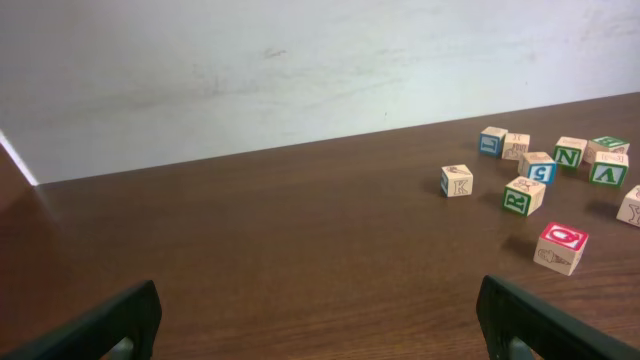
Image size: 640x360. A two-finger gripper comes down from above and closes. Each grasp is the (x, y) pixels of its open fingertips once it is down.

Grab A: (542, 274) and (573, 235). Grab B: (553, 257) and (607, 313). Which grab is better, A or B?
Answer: A

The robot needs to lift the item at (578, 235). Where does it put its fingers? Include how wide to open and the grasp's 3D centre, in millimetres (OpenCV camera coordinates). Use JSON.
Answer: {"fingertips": [[531, 269], [588, 243]], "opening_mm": 71, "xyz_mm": [223, 69, 298]}

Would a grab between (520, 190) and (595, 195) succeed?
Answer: No

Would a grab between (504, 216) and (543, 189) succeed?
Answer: Yes

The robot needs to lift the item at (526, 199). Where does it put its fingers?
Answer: [[492, 195], [554, 205]]

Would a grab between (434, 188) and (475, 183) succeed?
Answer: Yes

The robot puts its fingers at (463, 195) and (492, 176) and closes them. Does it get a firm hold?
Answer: No

